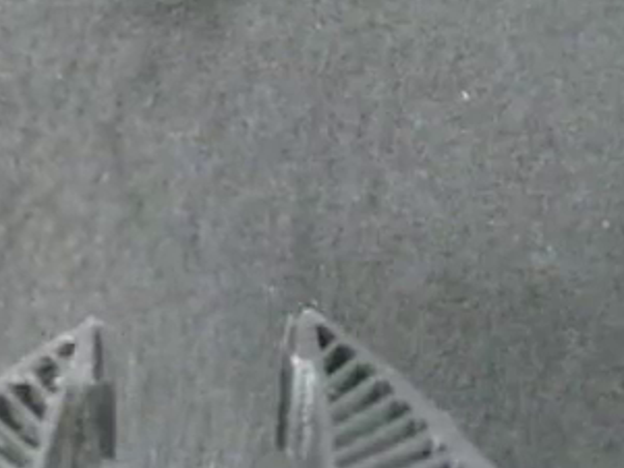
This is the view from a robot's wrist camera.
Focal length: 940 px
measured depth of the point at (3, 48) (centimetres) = 17.7
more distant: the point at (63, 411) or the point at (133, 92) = point at (133, 92)
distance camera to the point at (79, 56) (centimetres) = 17.6
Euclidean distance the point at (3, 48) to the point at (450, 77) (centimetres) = 8.5
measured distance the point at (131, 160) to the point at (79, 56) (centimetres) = 2.4
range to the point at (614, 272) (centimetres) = 16.6
